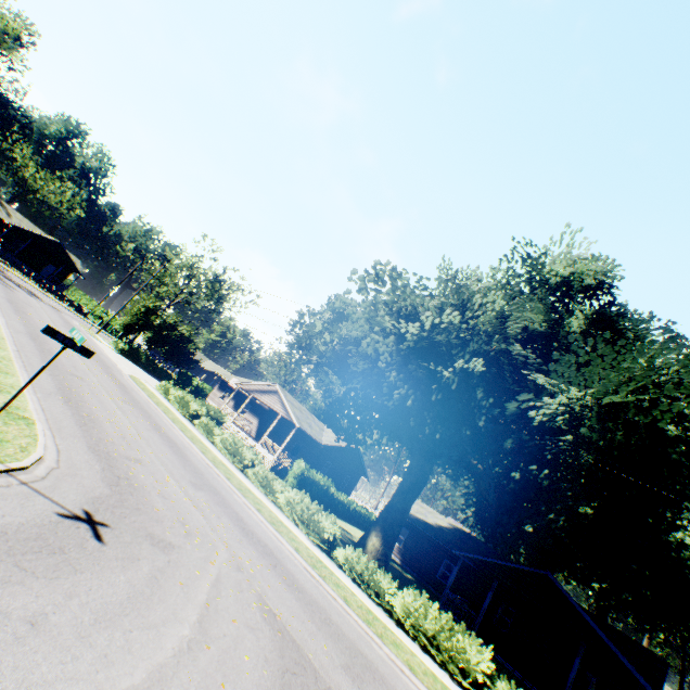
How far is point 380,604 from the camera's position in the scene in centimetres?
1443

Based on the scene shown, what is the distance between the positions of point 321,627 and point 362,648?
160cm

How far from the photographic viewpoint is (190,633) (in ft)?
18.6

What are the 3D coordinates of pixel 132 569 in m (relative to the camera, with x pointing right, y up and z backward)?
(-3.77, -4.00, -6.19)

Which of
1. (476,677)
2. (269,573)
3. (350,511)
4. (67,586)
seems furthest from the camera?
(350,511)

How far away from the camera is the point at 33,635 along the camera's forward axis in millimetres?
3972

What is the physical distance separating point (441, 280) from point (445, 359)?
911 cm

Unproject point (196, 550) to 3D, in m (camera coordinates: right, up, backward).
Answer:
(-3.57, -4.97, -8.39)

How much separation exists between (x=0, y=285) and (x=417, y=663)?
3444 centimetres

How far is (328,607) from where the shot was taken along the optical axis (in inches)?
421

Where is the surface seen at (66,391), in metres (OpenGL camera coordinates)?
(-10.53, -1.76, -13.16)

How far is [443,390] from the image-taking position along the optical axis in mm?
16127

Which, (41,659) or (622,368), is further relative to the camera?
(622,368)

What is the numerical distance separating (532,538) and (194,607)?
1563 centimetres

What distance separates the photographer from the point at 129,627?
196 inches

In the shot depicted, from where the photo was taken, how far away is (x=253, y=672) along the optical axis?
5823 mm

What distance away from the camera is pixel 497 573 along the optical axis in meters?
23.1

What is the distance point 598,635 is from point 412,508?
58.9 ft

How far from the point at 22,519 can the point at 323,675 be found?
6378 mm

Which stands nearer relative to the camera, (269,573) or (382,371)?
(269,573)

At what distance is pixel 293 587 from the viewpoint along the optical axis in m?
10.3

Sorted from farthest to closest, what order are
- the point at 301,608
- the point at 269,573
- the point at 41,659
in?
1. the point at 269,573
2. the point at 301,608
3. the point at 41,659

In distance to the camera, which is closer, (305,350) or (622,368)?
(622,368)
